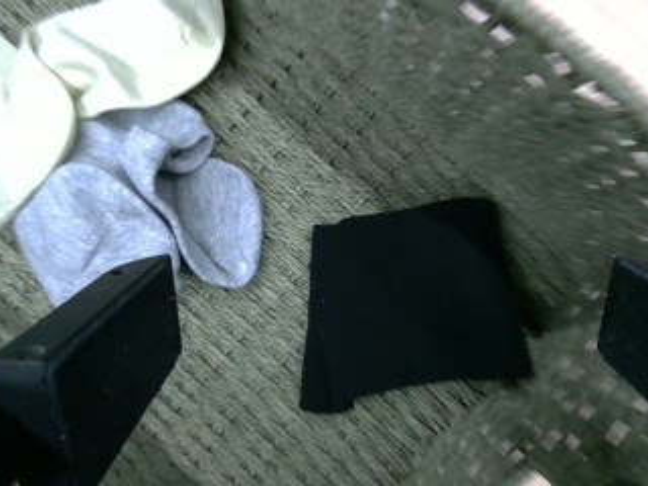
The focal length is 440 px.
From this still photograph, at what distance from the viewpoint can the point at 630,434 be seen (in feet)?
0.388

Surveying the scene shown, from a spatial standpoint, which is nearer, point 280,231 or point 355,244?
point 355,244

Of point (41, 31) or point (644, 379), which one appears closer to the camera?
point (644, 379)

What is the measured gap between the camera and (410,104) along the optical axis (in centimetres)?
20.6

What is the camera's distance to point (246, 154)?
0.757ft

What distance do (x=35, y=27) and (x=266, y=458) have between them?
24.9cm

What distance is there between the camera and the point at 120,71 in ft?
0.737

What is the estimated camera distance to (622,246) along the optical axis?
159 millimetres

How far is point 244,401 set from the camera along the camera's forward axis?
0.226 meters

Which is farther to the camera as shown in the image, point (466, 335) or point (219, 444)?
point (219, 444)

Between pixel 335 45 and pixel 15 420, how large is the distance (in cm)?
19.8

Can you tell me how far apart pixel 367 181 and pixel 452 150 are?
0.147 ft

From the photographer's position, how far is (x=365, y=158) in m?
0.227

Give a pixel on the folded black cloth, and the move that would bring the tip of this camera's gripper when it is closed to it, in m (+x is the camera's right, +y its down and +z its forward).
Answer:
(412, 300), offset (0.025, 0.020, 0.086)

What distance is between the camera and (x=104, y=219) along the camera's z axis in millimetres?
205

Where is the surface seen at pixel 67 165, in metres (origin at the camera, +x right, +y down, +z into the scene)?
(-0.110, -0.034, 0.194)

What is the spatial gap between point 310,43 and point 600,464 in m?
0.216

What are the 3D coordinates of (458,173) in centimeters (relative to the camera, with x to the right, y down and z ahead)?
(6.9, -3.6, 22.2)
